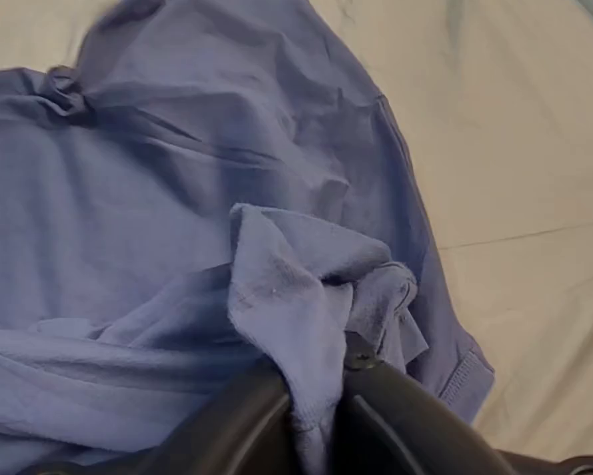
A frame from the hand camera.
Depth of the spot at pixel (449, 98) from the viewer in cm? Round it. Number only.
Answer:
21
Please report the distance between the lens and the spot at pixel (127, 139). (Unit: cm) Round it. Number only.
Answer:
19
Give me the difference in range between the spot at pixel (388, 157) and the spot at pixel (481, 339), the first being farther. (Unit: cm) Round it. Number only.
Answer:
3
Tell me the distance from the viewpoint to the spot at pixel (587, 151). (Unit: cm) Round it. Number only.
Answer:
20
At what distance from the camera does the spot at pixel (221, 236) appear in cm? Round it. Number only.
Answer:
18
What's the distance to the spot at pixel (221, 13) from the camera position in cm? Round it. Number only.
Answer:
20
